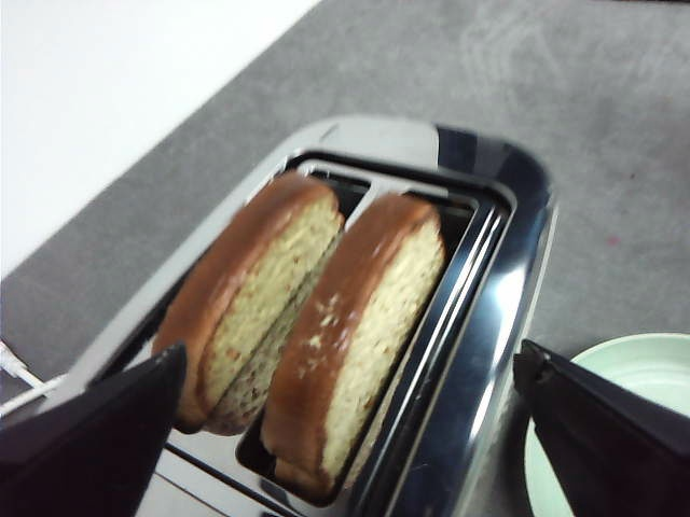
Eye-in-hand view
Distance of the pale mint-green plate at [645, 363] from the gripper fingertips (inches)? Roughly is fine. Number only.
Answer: 11
